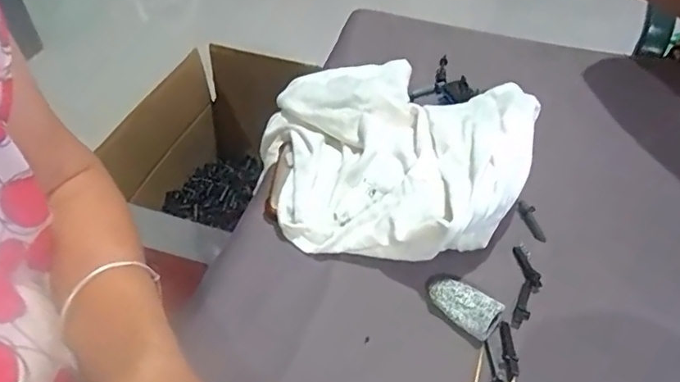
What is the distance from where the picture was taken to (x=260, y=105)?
0.944 meters

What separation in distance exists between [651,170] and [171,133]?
2.173 feet

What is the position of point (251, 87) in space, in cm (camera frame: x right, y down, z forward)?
(-15.5, -18.2, 93.5)

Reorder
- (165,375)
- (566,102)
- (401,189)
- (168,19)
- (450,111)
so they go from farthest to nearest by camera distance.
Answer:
(168,19), (566,102), (450,111), (401,189), (165,375)

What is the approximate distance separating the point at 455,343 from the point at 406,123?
0.562 ft

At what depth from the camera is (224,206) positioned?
2.821ft

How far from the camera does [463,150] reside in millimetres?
361

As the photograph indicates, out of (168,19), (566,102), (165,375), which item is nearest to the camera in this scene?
(165,375)

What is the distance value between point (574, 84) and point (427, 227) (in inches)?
11.57

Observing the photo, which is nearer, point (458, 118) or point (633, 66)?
point (458, 118)

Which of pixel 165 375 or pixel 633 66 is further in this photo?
pixel 633 66

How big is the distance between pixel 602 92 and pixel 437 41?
6.86 inches

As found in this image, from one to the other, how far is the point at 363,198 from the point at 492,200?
0.090m

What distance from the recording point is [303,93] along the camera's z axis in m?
0.461

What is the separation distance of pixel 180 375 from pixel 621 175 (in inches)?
14.50

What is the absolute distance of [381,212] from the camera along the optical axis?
13.83 inches

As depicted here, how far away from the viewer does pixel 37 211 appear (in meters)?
0.293

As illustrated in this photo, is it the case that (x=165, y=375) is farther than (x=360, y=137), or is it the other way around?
(x=360, y=137)

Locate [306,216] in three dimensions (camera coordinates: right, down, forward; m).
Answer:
(-0.023, 0.018, 0.370)

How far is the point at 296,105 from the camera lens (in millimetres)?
451

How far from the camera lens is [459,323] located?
12.74 inches

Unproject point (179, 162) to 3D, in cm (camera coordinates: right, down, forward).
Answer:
(-27.4, -4.8, 91.4)

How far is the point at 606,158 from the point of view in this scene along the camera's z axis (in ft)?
1.449
